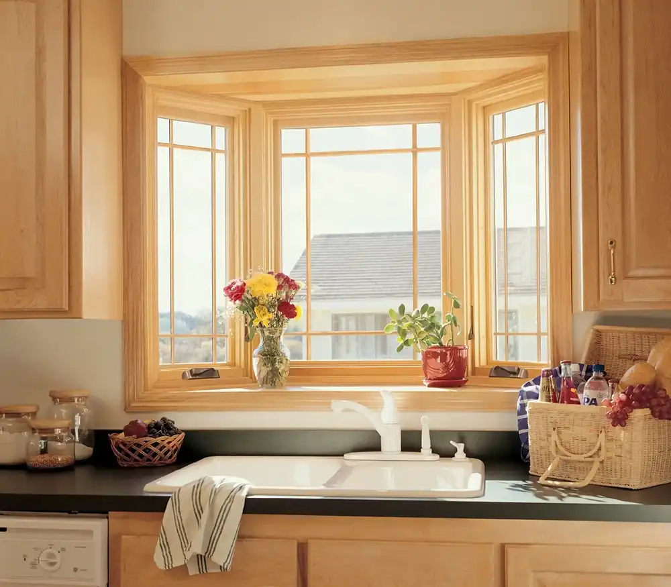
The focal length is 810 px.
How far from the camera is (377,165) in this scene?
298 cm

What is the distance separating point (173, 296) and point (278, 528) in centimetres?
114

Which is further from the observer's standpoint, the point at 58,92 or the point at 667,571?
the point at 58,92

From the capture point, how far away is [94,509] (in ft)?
6.61

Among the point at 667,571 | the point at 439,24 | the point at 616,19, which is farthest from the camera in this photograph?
the point at 439,24

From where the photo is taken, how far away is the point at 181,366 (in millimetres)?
2852

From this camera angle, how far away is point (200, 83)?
278 centimetres

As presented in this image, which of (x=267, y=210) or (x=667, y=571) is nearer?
(x=667, y=571)

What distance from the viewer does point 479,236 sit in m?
2.84

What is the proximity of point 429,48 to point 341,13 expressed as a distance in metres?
0.32

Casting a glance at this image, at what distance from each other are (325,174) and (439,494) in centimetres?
143

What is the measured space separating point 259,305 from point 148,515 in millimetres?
891

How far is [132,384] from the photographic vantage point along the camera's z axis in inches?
105

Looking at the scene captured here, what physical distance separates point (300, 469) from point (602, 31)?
1.54m

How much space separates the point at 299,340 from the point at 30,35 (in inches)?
52.9

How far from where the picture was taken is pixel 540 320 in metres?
2.68

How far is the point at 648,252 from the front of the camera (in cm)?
215

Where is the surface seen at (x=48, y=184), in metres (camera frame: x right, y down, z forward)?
(-0.83, -0.32, 2.34)

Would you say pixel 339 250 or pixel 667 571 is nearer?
pixel 667 571

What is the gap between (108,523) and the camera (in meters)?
2.01

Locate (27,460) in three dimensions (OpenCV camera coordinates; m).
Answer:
(-0.92, 0.50, 2.40)

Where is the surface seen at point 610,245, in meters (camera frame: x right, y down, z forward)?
(0.74, -0.13, 2.18)

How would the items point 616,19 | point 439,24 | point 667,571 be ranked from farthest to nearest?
point 439,24
point 616,19
point 667,571
